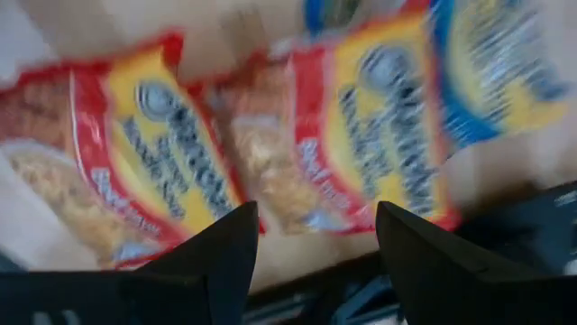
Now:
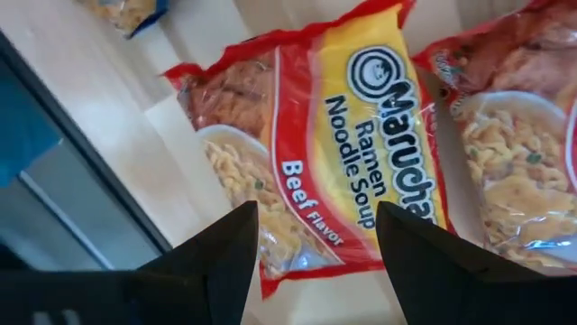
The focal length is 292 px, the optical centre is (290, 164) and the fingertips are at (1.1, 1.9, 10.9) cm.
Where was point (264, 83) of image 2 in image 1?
[61, 105]
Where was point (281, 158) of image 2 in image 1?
[89, 168]
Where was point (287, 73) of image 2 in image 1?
[81, 97]
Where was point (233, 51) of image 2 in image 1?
[28, 72]
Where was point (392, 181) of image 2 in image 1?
[192, 181]
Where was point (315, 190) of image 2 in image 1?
[127, 192]
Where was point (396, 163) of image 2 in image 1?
[192, 168]
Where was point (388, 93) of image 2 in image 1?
[172, 116]
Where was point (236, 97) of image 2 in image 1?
[35, 115]
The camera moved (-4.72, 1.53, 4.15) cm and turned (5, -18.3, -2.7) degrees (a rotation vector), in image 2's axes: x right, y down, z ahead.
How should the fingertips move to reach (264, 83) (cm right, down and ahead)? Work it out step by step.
In image 1: (61, 105)
Lens distortion: small
With the camera's turn undone = (61, 105) rotated by (-5, 18.3, 2.7) degrees = (189, 132)
Disparity in x = 189 - 264 = -75 px
Pixels from centre = 189 - 290 = -101 px
Depth = (focal length * move right - pixels from centre * move ahead) / disparity = (292 * (-4.72) - (-101) * 4.15) / (-75) = (-1378.24 - (-419.15)) / (-75) = -959.09 / (-75) = 12.8 cm
Right of the camera = (x - centre x) * depth / focal length = (264 - 290) * 12.8 / 292 = -1.1 cm
Down from the camera = (y - centre y) * depth / focal length = (83 - 164) * 12.8 / 292 = -3.6 cm
Offset = (right, down, depth) - fingertips = (-1.1, -3.6, 12.8) - (1.1, 1.9, 10.9) = (-2.2, -5.5, 1.9) cm
Between the fingers? no
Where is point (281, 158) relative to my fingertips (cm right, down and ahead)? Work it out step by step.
In image 1: (89, 168)
Lens distortion: small
With the camera's turn undone = (89, 168) rotated by (-5, 18.3, 2.7) degrees = (204, 185)
Disparity in x = 204 - 281 = -77 px
Pixels from centre = 204 - 290 = -86 px
Depth = (focal length * move right - pixels from centre * move ahead) / disparity = (292 * (-4.72) - (-86) * 4.15) / (-77) = (-1378.24 - (-356.9)) / (-77) = -1021.34 / (-77) = 13.3 cm
Right of the camera = (x - centre x) * depth / focal length = (281 - 290) * 13.3 / 292 = -0.4 cm
Down from the camera = (y - centre y) * depth / focal length = (158 - 164) * 13.3 / 292 = -0.3 cm
Offset = (right, down, depth) - fingertips = (-0.4, -0.3, 13.3) - (1.1, 1.9, 10.9) = (-1.5, -2.2, 2.4) cm
Between the fingers? no
